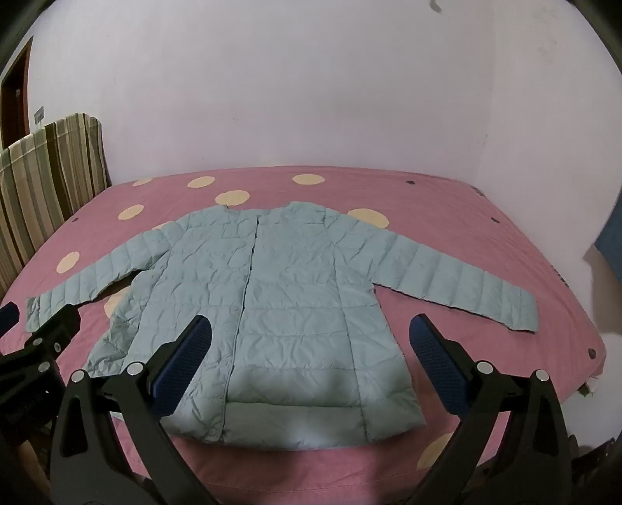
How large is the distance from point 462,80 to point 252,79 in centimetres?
81.9

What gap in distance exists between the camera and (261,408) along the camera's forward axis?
208 mm

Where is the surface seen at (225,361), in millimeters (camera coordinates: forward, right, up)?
(255, -104, -133)

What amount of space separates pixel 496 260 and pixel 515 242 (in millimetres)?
189

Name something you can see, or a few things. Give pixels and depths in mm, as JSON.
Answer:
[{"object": "pink spotted bed", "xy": [447, 218], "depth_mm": 610}]

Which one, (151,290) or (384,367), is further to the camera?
(151,290)

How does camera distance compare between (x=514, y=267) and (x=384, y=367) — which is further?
(x=514, y=267)

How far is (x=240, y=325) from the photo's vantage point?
1.003 ft

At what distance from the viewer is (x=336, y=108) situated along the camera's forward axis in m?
0.766

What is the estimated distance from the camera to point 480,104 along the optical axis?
2.218 ft

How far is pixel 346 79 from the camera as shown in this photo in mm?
692

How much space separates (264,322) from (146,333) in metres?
0.182

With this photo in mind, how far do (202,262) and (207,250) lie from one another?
38 mm

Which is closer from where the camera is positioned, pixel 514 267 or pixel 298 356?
pixel 298 356

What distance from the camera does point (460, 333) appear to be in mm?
306

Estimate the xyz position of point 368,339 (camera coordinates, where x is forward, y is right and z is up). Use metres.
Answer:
(0.297, 0.076, -0.117)

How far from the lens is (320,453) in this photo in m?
0.184

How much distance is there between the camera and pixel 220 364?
250 millimetres
